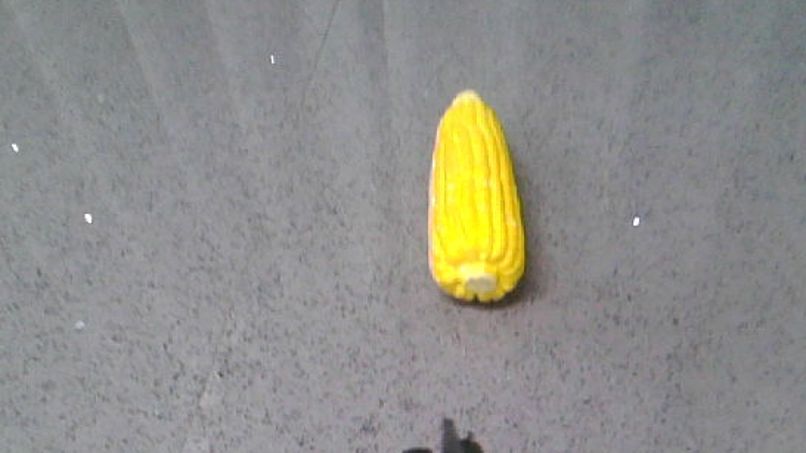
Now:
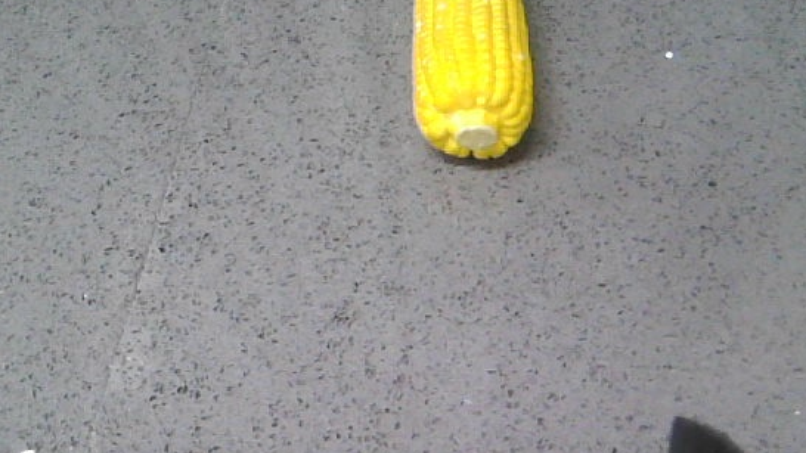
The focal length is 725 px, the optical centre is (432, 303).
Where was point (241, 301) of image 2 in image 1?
[285, 416]
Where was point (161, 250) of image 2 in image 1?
[220, 375]
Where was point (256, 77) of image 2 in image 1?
[300, 239]
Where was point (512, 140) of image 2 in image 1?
[509, 287]
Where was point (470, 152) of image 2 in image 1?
[474, 296]
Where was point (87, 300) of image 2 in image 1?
[157, 415]
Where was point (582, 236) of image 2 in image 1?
[569, 363]
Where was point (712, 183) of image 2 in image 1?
[675, 321]
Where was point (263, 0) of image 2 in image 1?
[308, 182]
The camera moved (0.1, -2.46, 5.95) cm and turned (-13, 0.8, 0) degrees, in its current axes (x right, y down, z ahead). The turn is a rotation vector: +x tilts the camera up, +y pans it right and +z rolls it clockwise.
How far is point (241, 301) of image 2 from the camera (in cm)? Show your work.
In image 1: (285, 416)
Lens distortion: small
With the camera's turn undone = (285, 416) rotated by (13, -0.8, 0) degrees = (276, 251)
Shift in y = 251 - 301 = -50 px
Pixels from centre = 251 - 303 = -52 px
Depth = (focal length * move down - pixels from centre * move ahead) / shift = (725 * (-2.46) - (-52) * 5.95) / (-50) = (-1783.5 - (-309.4)) / (-50) = -1474.1 / (-50) = 29.5 cm
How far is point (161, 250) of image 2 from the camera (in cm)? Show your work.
In image 1: (220, 375)
Lens distortion: small
With the camera's turn undone = (220, 375) rotated by (13, -0.8, 0) degrees = (208, 210)
Shift in x = 208 - 161 = 47 px
Pixels from centre = 208 - 432 = -224 px
Depth = (focal length * move right - pixels from centre * move ahead) / shift = (725 * 0.1 - (-224) * 5.95) / 47 = (72.5 - (-1332.8)) / 47 = 1405.3 / 47 = 29.9 cm
